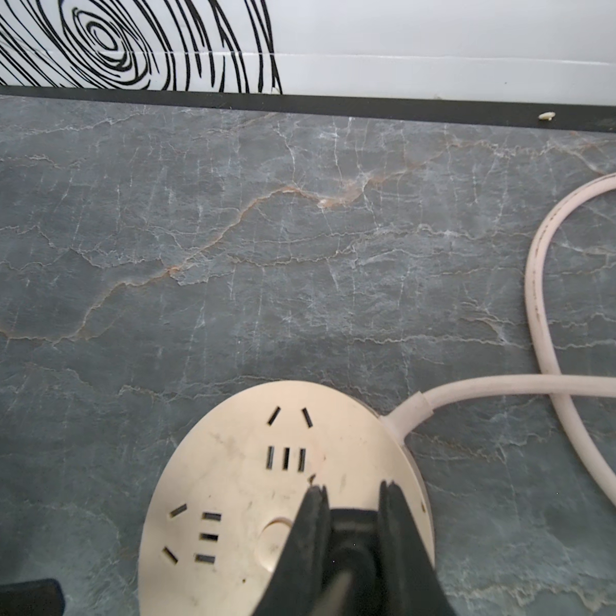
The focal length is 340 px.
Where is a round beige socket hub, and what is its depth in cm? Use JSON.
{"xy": [289, 435], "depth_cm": 13.3}
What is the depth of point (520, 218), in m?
0.18
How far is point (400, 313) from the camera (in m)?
0.17
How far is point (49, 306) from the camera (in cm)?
21.2
